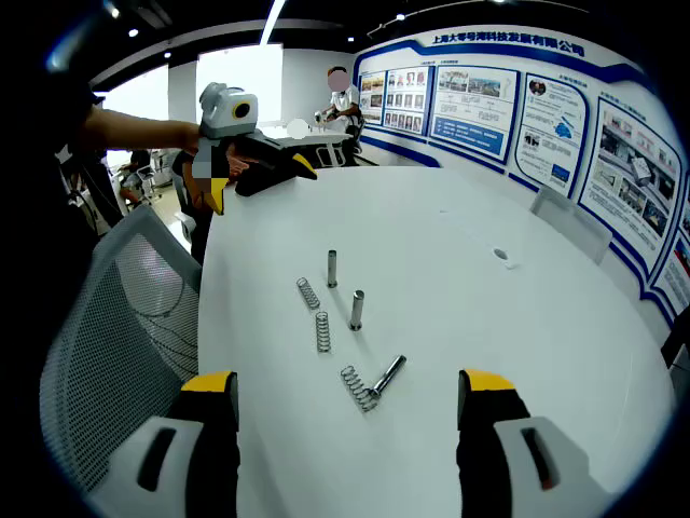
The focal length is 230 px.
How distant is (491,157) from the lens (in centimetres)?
181.3

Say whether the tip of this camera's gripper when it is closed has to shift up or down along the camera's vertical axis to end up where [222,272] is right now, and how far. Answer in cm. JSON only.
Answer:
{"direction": "up", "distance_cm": 5.3}

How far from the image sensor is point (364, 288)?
335mm

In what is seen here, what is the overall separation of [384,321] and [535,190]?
218.1 centimetres

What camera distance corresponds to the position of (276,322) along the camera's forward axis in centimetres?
27.6

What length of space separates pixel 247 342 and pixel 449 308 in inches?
11.05

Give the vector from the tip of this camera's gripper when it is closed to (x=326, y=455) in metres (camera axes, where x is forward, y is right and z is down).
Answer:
(0.030, -0.025, 0.111)

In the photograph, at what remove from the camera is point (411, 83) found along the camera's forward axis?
237.5 cm

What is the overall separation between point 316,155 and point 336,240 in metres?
2.233

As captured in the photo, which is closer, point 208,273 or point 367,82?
point 208,273

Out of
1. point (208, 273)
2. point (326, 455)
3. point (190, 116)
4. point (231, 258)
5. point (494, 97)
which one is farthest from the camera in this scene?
point (190, 116)

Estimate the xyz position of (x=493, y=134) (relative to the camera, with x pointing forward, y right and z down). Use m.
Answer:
(1.672, 1.461, -1.346)

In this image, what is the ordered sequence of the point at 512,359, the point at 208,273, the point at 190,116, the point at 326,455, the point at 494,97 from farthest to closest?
the point at 190,116 > the point at 494,97 > the point at 208,273 > the point at 512,359 > the point at 326,455

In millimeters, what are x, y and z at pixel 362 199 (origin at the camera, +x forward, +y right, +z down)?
(610, 38, -188)

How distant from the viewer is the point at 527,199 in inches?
62.30

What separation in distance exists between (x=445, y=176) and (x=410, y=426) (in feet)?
3.443

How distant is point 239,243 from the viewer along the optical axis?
16.17 inches

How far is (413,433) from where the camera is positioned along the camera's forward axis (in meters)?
0.174

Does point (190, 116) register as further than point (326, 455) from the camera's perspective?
Yes

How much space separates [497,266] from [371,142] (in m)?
4.085

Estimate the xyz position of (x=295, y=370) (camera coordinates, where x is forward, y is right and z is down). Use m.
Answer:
(0.226, -0.058, 0.113)

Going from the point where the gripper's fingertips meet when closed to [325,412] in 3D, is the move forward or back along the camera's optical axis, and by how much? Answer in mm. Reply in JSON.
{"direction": "forward", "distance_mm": 66}

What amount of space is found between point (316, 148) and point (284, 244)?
224.9 centimetres

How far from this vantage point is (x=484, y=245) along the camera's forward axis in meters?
0.466

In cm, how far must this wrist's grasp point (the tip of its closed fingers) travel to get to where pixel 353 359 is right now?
12.4

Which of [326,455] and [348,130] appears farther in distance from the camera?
[348,130]

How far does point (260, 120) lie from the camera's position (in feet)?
11.368
